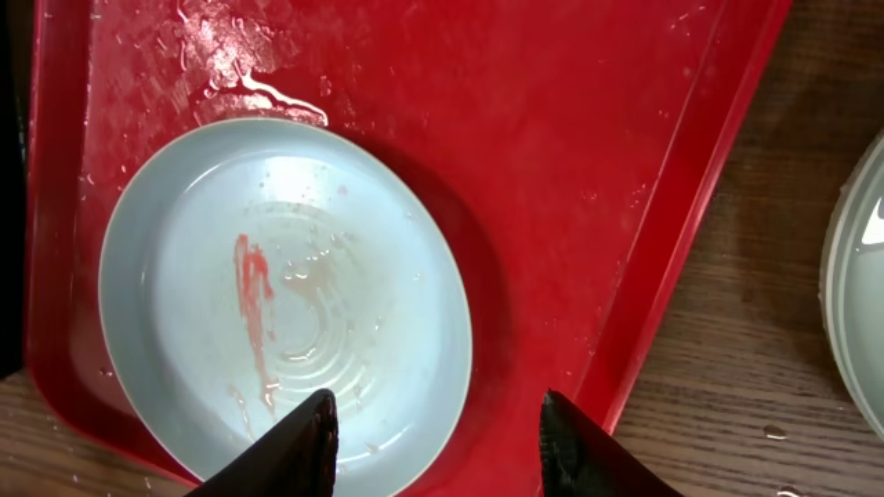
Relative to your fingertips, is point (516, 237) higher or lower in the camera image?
Higher
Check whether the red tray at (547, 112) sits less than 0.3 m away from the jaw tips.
Yep
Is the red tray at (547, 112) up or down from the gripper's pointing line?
Up
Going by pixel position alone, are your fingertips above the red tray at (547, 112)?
Nope
